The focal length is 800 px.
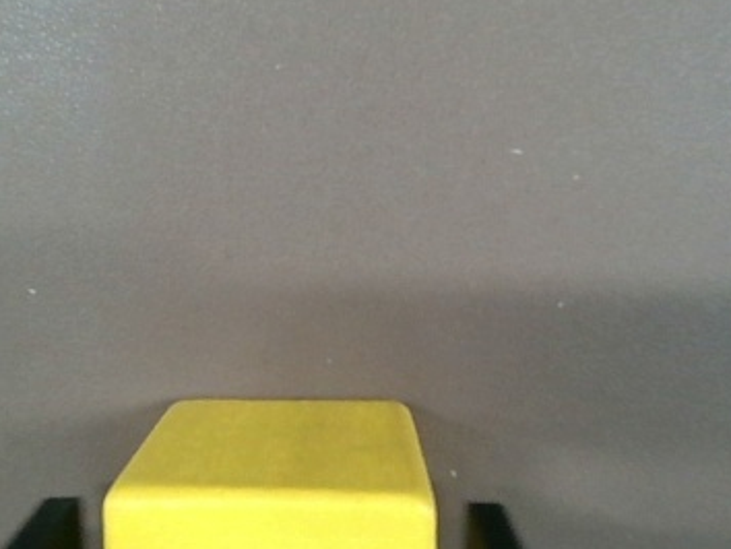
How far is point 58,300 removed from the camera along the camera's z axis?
0.524 ft

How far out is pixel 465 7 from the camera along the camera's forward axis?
15.5cm

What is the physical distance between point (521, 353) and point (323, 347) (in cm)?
4.0

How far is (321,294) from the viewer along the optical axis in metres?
0.16

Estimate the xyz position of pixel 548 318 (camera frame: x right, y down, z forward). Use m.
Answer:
(0.037, 0.009, 0.164)

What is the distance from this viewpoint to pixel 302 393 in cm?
16.4

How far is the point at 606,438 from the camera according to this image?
16.7cm

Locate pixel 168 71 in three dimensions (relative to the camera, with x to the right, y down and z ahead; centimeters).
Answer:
(-3.9, -4.0, 15.4)

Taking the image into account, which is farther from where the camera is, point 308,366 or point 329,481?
point 308,366

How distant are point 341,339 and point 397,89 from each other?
0.05 metres

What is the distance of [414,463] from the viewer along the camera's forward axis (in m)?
0.14

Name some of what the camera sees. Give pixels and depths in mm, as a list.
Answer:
- block [269,521]: 119 mm

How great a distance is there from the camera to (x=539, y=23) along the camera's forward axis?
0.16 meters

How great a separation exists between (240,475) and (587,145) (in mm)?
92

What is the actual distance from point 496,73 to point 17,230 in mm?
100

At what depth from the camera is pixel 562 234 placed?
0.16 metres

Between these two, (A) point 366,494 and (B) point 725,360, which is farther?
(B) point 725,360
